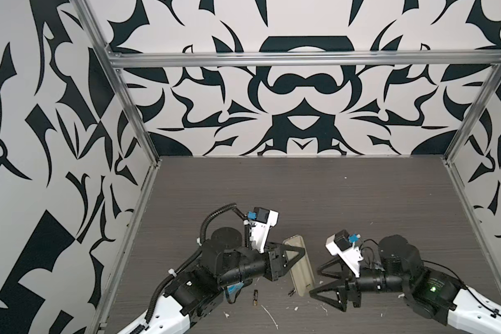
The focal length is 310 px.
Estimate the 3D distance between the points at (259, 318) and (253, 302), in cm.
4.4
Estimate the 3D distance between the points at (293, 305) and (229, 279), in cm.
33.5
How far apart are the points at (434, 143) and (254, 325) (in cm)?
94.4
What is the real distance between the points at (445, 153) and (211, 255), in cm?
109.7
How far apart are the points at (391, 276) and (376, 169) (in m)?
0.681
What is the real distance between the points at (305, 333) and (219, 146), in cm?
75.1
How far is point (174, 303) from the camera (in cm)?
52.3
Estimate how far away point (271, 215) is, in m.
0.654
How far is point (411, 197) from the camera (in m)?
1.131
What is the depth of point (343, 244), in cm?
61.8
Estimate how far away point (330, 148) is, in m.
1.253
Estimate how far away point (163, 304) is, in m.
0.517
